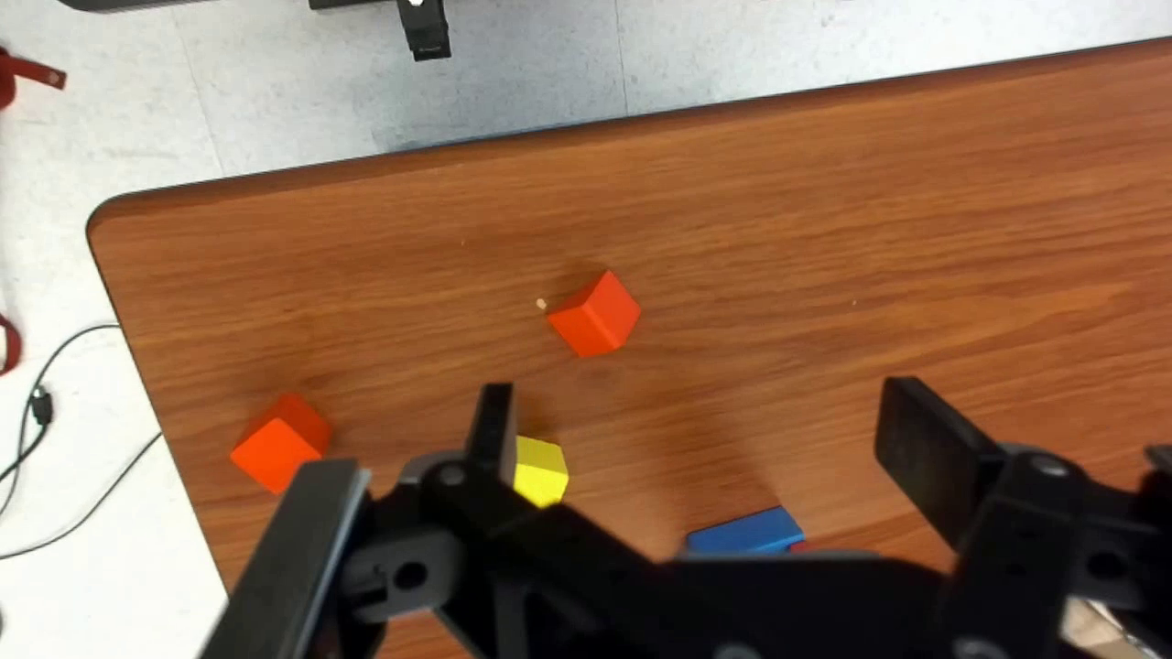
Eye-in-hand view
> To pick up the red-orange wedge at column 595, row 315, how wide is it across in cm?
about 3.9 centimetres
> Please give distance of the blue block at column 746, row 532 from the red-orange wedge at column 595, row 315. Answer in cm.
about 16.6 centimetres
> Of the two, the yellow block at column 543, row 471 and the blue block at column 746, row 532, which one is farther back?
the blue block
